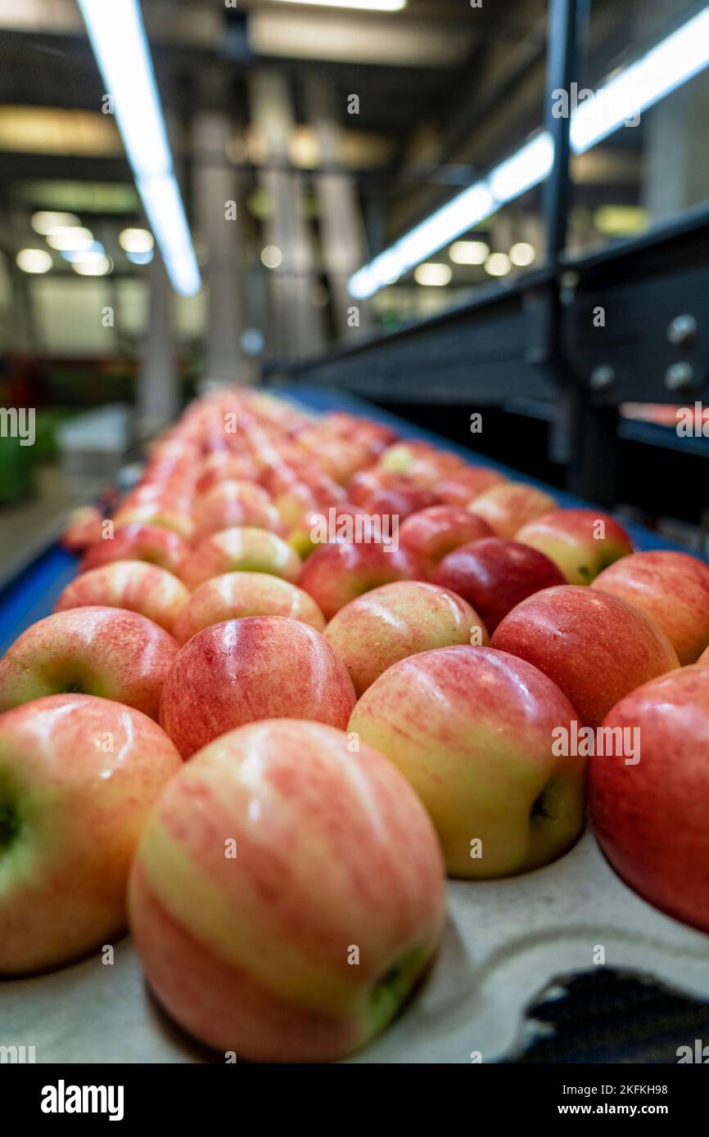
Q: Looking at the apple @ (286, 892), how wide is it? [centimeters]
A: approximately 7.6 centimeters
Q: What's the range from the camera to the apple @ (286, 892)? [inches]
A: approximately 7.8 inches
